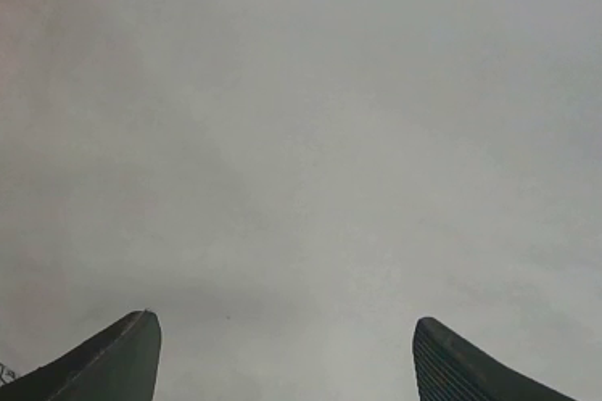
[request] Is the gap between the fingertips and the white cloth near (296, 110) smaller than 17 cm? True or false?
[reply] true
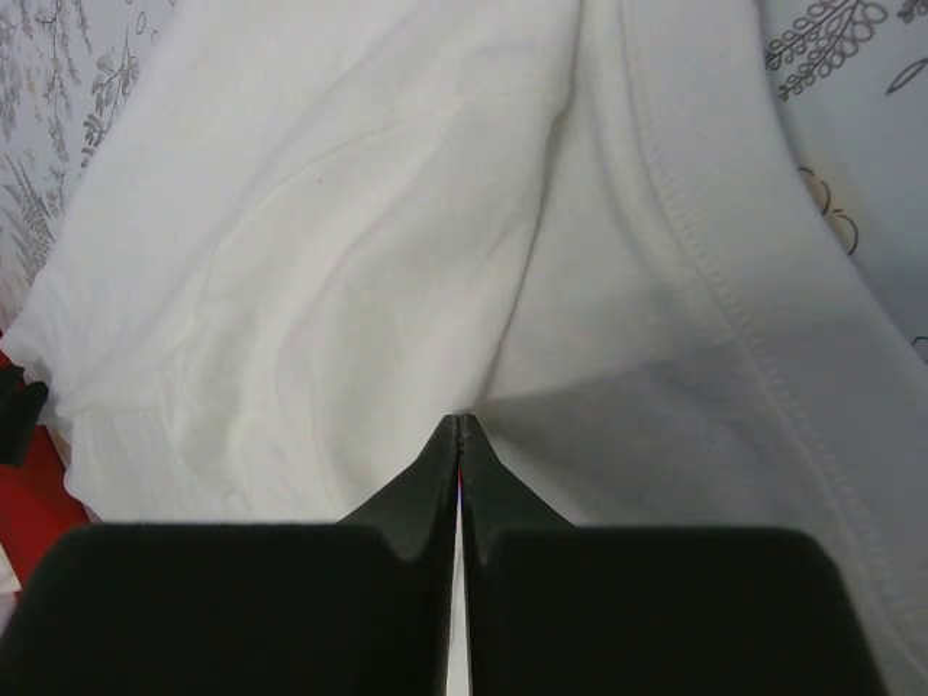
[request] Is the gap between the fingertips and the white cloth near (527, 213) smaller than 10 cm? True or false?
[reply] true
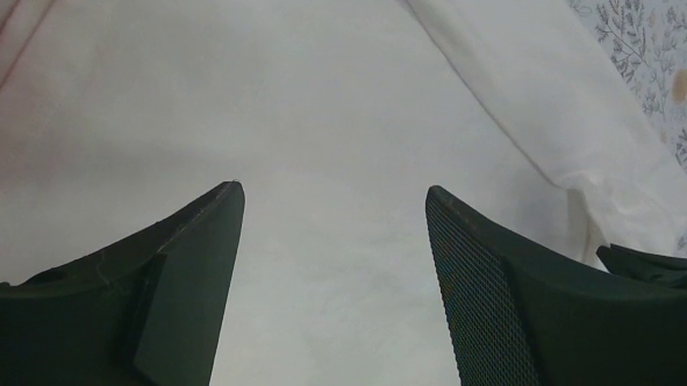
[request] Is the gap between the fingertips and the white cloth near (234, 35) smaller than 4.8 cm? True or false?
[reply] false
